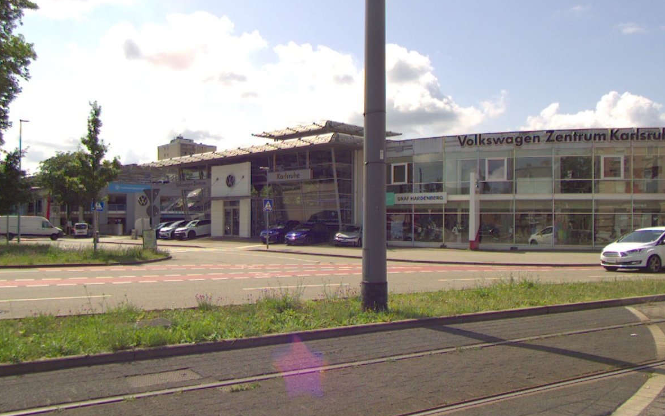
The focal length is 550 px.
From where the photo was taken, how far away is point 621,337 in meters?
7.59

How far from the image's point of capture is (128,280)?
43.7 feet

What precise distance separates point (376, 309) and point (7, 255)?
18474mm

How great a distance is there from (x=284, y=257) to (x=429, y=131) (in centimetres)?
1895

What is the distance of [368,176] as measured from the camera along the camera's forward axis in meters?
8.75

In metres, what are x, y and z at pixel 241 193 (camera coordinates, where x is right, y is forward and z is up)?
(-7.41, 44.35, 1.17)

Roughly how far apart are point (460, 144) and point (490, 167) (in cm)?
498

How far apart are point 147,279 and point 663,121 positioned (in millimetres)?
33916

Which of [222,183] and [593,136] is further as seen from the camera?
[222,183]

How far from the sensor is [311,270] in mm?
17122

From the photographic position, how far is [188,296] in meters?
10.3

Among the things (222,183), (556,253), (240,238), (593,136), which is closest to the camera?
(556,253)

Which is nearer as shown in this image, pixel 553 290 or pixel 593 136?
pixel 553 290

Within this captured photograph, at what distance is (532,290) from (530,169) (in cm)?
3132

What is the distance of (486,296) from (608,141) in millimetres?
31180

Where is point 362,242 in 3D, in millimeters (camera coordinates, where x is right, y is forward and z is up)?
(454, 8771, -510)

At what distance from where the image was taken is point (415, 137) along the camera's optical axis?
3991cm

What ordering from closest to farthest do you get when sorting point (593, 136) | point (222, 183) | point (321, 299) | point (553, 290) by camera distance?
point (321, 299)
point (553, 290)
point (593, 136)
point (222, 183)

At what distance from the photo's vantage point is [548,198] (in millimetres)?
36736

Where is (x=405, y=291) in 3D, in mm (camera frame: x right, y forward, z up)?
(1354, 10894, -1538)

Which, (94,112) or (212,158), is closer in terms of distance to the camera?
(94,112)

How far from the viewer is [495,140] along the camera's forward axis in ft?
124

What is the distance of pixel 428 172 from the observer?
4428 cm
